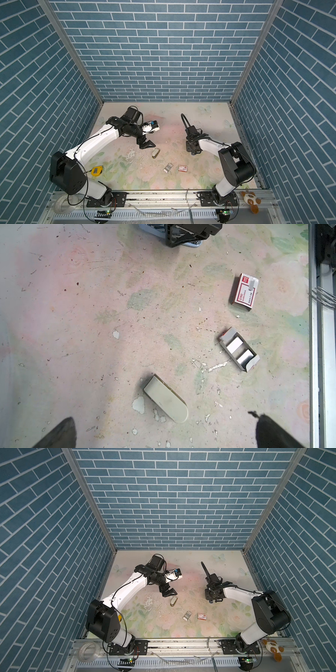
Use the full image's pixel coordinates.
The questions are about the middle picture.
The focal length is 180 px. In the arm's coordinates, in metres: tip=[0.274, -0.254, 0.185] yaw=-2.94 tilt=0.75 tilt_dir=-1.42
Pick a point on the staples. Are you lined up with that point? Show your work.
Staples: at (239, 348)
Spot straight below the gripper: (156, 395)
Error right in the picture ≈ 0.127 m
Error up in the picture ≈ 0.060 m
Picture right, in the arm's axes = (cos(yaw), sin(yaw)) = (cos(-2.94), sin(-2.94)) = (-0.980, -0.200)
Picture up, in the arm's axes = (-sin(yaw), cos(yaw)) = (0.200, -0.980)
Move = error right × picture right + error up × picture up = 0.127 × (-0.980, -0.200) + 0.060 × (0.200, -0.980) = (-0.112, -0.084) m
Target = tip + move = (0.274, -0.254) + (-0.112, -0.084) = (0.162, -0.338) m
Distance to move = √((-0.112)² + (-0.084)²) = 0.140 m
Lined up (within 0.02 m)? 0.140 ≥ 0.02, so no
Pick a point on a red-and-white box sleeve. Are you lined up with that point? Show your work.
Red-and-white box sleeve: at (244, 292)
Spot straight below the gripper: (156, 395)
Error right in the picture ≈ 0.140 m
Error up in the picture ≈ 0.142 m
Picture right, in the arm's axes = (cos(yaw), sin(yaw)) = (cos(-2.94), sin(-2.94)) = (-0.980, -0.200)
Picture up, in the arm's axes = (-sin(yaw), cos(yaw)) = (0.200, -0.980)
Move = error right × picture right + error up × picture up = 0.140 × (-0.980, -0.200) + 0.142 × (0.200, -0.980) = (-0.109, -0.167) m
Target = tip + move = (0.274, -0.254) + (-0.109, -0.167) = (0.165, -0.421) m
Distance to move = √((-0.109)² + (-0.167)²) = 0.199 m
Lined up (within 0.02 m)? 0.199 ≥ 0.02, so no
